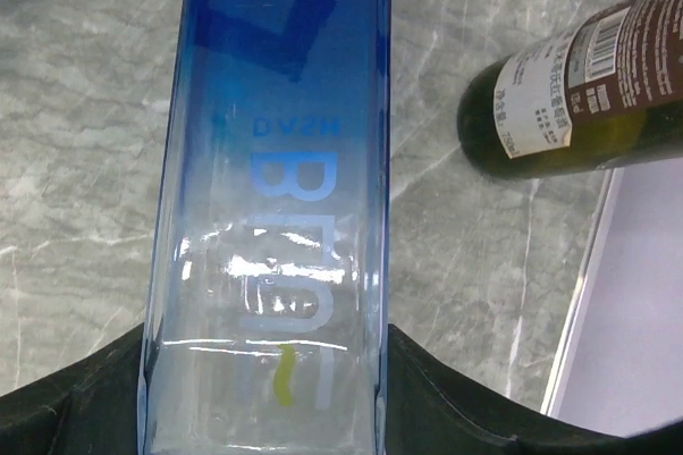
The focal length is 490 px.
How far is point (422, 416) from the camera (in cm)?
8.9
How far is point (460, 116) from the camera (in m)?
0.304
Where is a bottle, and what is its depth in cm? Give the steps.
Position in the image: (263, 377)
Opposite edges: (156, 240), (386, 244)
Apparent size = sqrt((386 - 156)**2 + (244 - 240)**2) = 230 px
Actual size ~ 5.7 cm
Distance = focal length * actual size / apparent size = 490 * 5.7 / 230 = 12.1 cm
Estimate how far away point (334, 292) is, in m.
0.116
